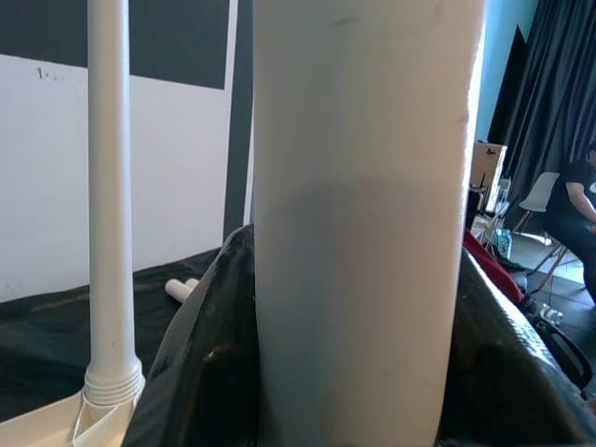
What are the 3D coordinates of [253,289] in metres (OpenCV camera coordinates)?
(-0.009, 0.012, 0.067)

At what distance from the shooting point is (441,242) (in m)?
0.055

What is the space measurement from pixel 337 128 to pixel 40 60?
0.631 m

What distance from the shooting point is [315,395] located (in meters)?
0.056

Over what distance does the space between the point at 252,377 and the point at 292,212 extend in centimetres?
2.8

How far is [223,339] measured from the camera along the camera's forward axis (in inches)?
2.19

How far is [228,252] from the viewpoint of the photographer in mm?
75

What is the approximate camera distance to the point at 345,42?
2.03 inches

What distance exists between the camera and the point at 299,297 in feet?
0.181

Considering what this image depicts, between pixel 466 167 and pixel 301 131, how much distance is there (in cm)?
2.5

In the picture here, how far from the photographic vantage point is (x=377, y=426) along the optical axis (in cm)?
5.5

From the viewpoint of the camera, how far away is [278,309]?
57 mm

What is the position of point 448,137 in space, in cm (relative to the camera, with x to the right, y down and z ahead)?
(2.1, -1.2, 5.4)

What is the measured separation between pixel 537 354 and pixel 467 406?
1.3 centimetres

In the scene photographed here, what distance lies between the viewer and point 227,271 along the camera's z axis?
0.225ft

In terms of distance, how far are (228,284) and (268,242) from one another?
0.50 inches

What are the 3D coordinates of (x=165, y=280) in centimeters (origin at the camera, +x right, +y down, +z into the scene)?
(-26.3, 11.2, 72.5)
